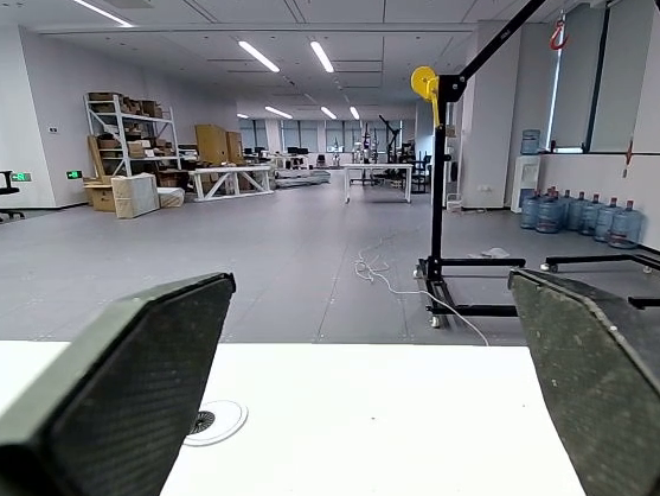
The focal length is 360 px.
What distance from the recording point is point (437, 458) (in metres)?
0.266

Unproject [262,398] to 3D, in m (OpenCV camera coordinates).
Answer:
(-0.064, 0.144, 0.348)

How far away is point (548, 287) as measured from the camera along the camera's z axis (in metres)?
0.077

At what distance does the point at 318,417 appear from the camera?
31.7cm

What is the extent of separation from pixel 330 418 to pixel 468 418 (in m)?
0.123

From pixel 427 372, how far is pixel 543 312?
1.051ft

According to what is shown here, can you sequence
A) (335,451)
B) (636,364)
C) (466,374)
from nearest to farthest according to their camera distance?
(636,364) < (335,451) < (466,374)

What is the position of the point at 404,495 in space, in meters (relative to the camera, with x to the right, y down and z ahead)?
(0.051, 0.171, 0.239)

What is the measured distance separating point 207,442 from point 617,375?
0.316 metres

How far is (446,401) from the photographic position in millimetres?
327

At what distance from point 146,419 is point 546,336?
0.273 feet

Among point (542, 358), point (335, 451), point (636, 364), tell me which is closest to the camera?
point (636, 364)

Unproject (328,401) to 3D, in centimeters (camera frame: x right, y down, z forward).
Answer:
(-0.1, 14.5, 33.6)

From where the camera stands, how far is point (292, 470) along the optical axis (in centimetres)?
26.6

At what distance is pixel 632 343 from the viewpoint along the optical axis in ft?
0.180

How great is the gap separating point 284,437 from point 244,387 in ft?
0.278

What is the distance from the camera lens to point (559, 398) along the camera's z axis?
72 millimetres

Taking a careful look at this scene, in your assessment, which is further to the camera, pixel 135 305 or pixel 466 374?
pixel 466 374

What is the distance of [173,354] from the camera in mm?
76

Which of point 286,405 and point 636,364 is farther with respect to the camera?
point 286,405

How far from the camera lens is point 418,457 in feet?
0.878

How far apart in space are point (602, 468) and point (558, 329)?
0.086 feet

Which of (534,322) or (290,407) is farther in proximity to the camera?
(290,407)
